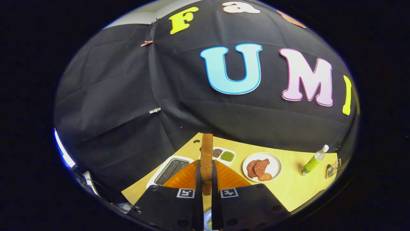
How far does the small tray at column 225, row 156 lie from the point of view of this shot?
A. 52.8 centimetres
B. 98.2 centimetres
A.
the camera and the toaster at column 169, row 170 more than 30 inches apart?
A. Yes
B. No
B.
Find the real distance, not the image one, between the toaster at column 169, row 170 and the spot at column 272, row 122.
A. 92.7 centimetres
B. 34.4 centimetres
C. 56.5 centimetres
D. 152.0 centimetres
C.
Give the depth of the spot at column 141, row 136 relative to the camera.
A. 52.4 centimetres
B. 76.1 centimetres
B.
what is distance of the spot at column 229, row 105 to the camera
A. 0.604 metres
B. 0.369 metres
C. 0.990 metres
A.
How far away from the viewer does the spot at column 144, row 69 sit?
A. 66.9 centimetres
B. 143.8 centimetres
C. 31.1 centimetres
A.
